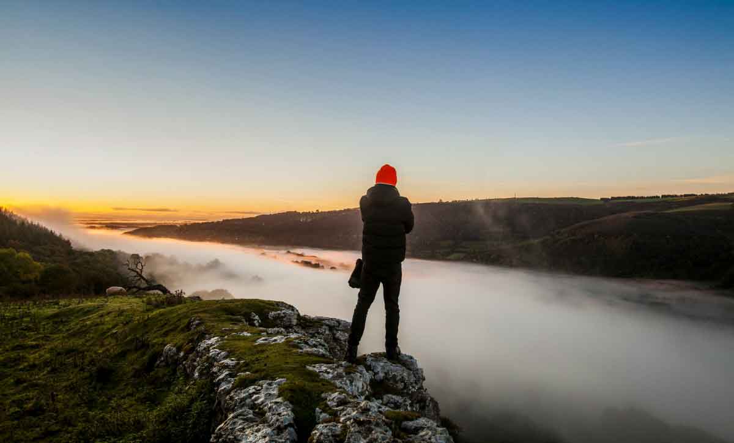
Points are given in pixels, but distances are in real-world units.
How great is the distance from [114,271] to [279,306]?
73456 millimetres

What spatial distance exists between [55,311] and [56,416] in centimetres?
1605

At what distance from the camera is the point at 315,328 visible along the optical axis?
1353 centimetres

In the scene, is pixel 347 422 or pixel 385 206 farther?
pixel 385 206

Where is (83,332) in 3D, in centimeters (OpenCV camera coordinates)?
(-1322, 518, 1567)

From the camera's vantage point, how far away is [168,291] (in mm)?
31828

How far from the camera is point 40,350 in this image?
13445 millimetres

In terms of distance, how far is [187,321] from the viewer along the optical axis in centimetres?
1225

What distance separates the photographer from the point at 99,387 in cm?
974

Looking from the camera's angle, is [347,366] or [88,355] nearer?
[347,366]

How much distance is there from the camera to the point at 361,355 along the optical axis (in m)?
10.1

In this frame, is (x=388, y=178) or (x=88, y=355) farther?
(x=88, y=355)

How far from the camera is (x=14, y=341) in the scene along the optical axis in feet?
48.6

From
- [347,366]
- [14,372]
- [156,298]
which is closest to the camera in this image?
[347,366]

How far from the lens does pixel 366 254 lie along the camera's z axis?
8.79m

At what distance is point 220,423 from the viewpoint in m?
6.69

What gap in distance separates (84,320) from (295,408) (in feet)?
58.9

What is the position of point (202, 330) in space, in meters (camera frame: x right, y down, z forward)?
(-5.33, 3.51, 10.87)

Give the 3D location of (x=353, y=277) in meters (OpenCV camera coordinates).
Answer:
(-0.36, 1.55, 9.30)

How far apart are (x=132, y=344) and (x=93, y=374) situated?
1.80 metres

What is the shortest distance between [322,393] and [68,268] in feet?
195

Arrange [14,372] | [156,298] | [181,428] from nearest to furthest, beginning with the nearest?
[181,428], [14,372], [156,298]

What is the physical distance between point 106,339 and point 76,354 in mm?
1363
